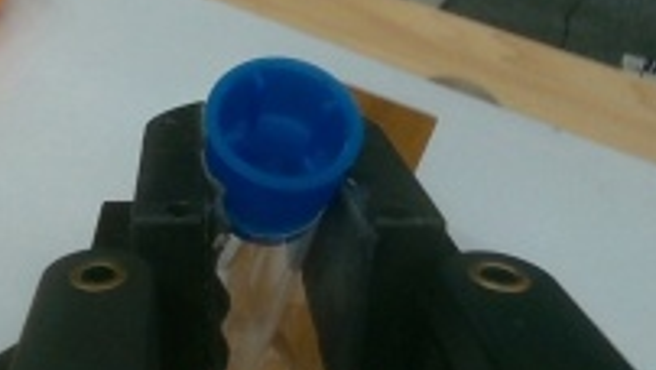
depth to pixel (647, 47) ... 157.9 centimetres
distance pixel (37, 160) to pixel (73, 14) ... 11.3 centimetres
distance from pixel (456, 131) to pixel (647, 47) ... 137.8 centimetres
